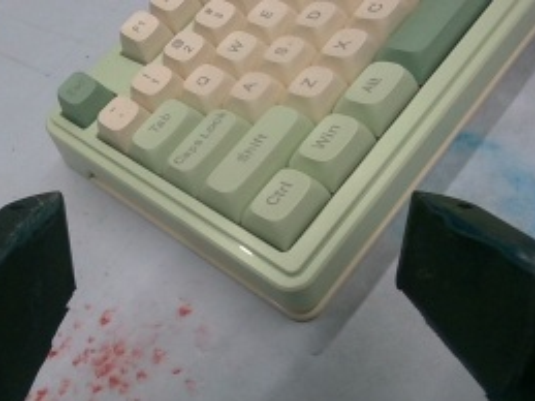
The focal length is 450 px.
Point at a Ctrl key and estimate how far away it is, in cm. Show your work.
Pixel: (284, 209)
Opposite edges: (261, 237), (309, 177)
Size in the image = sqrt((309 - 261)**2 + (237 - 177)**2) = 77 px
Real size ~ 2.2 cm
Depth = focal length * real size / size in the image = 450 * 2.2 / 77 = 12.9 cm
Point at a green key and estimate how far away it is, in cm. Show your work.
Pixel: (83, 96)
Opposite edges: (65, 117), (95, 80)
Size in the image = sqrt((95 - 65)**2 + (117 - 80)**2) = 48 px
Real size ~ 1.9 cm
Depth = focal length * real size / size in the image = 450 * 1.9 / 48 = 17.8 cm
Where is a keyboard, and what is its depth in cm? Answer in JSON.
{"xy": [263, 118], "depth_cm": 14.7}
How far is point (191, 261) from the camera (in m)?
0.17
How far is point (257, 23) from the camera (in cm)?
16.9
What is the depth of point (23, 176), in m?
0.23
